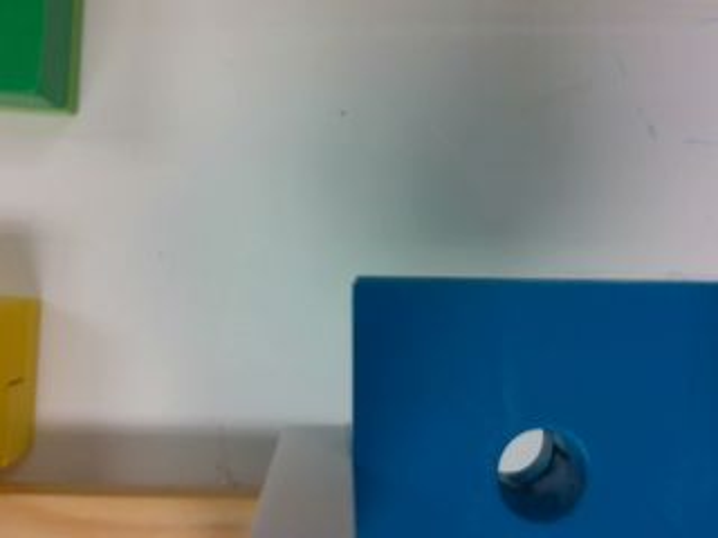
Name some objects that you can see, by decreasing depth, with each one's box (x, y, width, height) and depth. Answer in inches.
- yellow block: [0, 298, 40, 171]; 8.4 in
- green block: [0, 0, 83, 114]; 7.7 in

